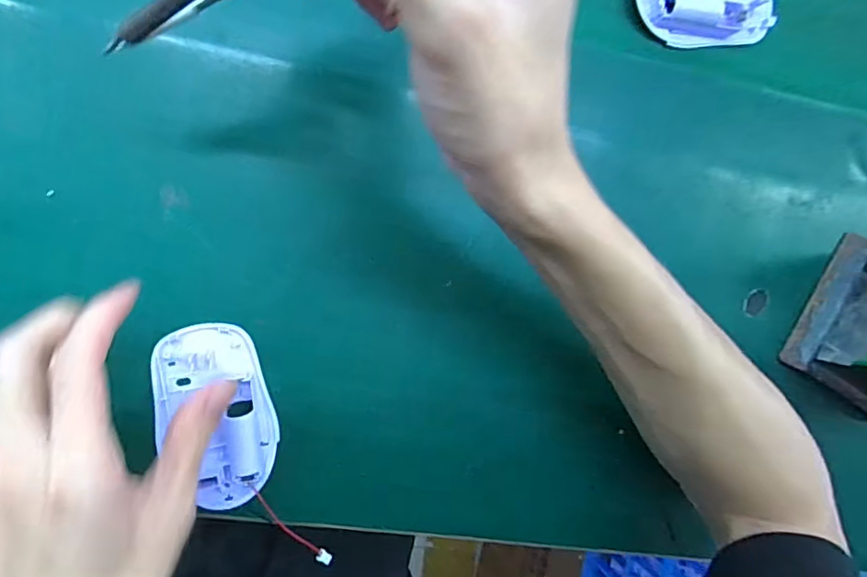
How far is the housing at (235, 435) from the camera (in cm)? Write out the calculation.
Edge pixels: (182, 328), (239, 508)
Real span ≈ 10.1 cm
Span in the image = √((239 − 182)² + (508 − 328)²) = 189 px
Focal length ≈ 540 px
Distance = focal length × real span / span in the image = 540 × 10.1 / 189 = 28.9 cm
